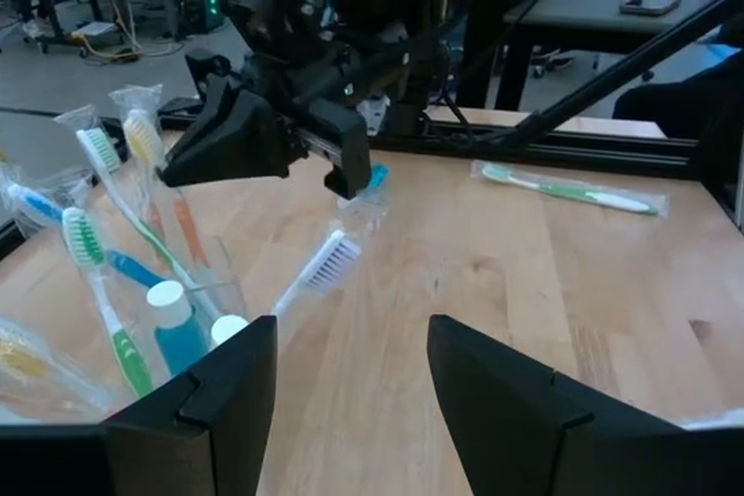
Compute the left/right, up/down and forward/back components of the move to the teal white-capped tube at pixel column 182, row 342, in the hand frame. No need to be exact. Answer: left by 9 cm, down by 10 cm, forward by 15 cm
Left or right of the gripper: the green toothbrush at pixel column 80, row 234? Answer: left
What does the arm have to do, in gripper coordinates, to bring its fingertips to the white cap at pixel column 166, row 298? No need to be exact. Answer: left by 10 cm, down by 6 cm, forward by 15 cm
